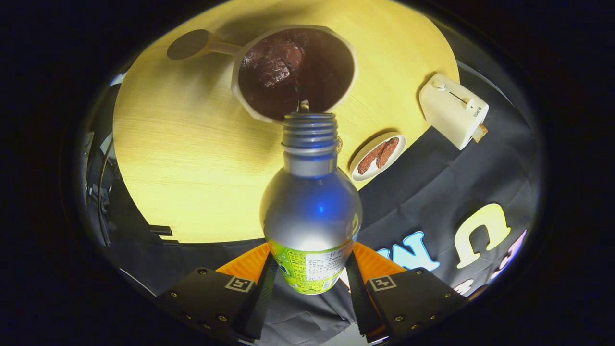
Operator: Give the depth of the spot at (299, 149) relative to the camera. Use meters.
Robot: 0.070
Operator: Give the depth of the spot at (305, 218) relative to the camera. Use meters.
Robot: 0.072
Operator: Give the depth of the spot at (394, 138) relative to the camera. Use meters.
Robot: 0.401
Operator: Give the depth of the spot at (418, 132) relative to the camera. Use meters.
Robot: 0.445
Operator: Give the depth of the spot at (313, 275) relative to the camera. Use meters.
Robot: 0.093
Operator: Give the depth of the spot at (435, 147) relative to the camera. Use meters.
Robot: 0.495
